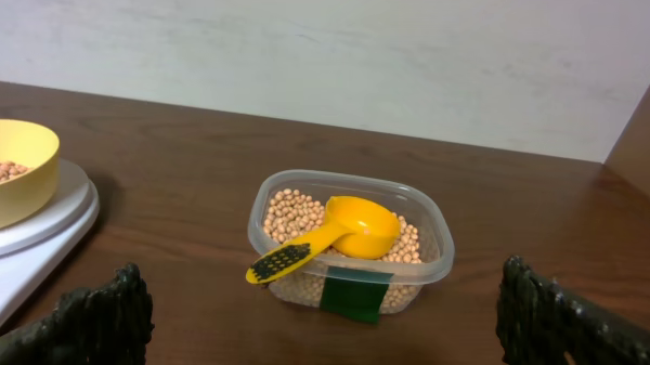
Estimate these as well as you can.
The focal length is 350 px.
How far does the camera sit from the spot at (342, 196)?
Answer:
Approx. 31.2 cm
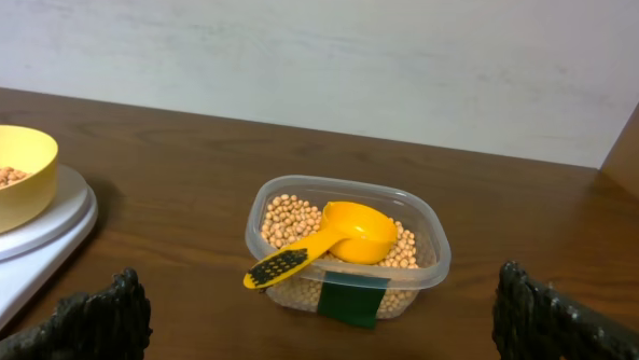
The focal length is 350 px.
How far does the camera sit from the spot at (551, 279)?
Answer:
Approx. 35.9 cm
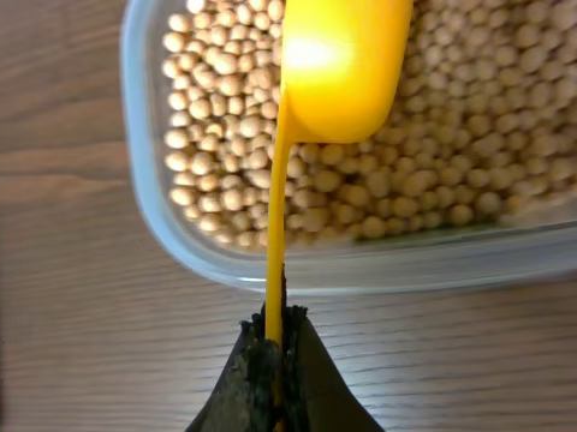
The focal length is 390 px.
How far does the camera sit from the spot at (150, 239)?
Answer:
Approx. 19.8 cm
